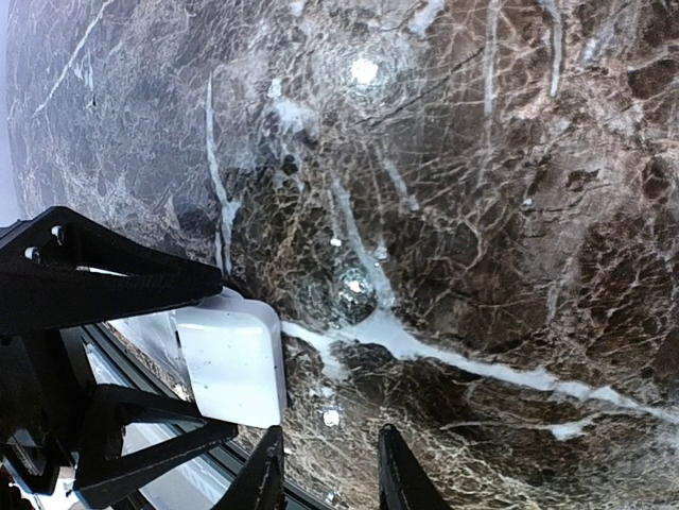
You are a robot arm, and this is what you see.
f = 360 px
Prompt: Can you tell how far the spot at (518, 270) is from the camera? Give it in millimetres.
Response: Roughly 73 mm

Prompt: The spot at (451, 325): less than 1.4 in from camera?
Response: No

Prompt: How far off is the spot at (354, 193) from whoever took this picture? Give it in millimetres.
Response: Roughly 92 mm

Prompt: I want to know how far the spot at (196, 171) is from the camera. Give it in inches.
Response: Roughly 5.0 in

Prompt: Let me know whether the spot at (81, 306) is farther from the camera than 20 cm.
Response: No

